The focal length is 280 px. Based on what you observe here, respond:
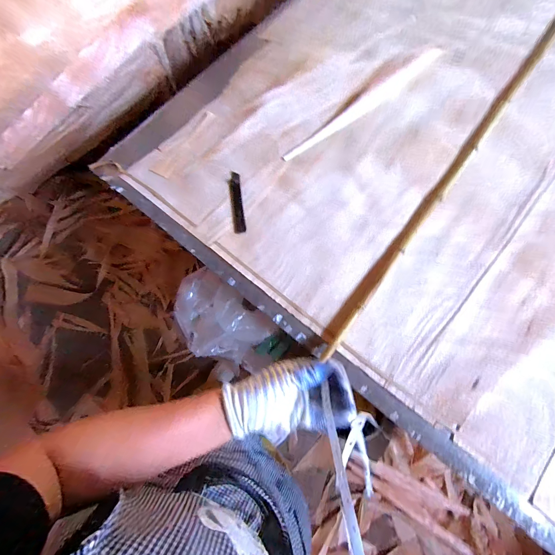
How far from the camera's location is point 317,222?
61.7 cm

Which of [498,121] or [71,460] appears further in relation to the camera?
[498,121]

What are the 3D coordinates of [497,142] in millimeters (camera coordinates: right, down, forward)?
(520, -319, 667)

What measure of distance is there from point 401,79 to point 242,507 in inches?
37.70

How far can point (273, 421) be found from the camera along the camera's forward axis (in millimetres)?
339

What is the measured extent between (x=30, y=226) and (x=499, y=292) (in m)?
1.97

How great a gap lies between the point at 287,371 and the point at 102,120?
154.6 centimetres

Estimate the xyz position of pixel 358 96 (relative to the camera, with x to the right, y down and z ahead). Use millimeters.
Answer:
(208, -465, 723)

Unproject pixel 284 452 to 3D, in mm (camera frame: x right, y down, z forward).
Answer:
(30, 712, 1151)

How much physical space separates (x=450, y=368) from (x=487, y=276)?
20.5 cm

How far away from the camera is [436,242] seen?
58.8 centimetres

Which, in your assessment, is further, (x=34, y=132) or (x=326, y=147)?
(x=34, y=132)

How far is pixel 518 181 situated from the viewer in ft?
2.07

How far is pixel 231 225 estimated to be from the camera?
624 mm

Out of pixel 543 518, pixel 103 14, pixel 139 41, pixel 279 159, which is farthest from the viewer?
pixel 139 41

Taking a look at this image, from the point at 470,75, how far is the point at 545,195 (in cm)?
37.9

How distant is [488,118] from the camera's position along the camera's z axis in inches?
27.25

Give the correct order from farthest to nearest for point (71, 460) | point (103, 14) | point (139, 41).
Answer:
1. point (139, 41)
2. point (103, 14)
3. point (71, 460)

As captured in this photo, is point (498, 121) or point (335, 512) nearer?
point (498, 121)

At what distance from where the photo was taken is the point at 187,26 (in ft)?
4.36

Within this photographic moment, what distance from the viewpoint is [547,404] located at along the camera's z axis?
49.3cm

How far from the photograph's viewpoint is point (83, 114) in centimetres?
124.5

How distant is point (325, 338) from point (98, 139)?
1516 mm
